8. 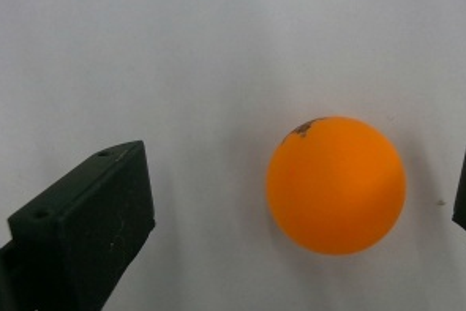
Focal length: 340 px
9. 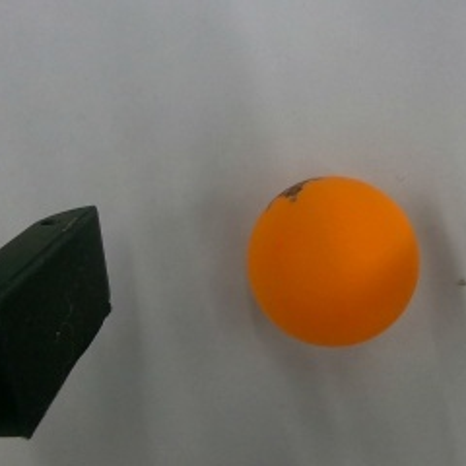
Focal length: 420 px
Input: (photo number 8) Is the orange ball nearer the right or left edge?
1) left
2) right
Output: 2
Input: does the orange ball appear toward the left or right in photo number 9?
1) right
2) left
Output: 1
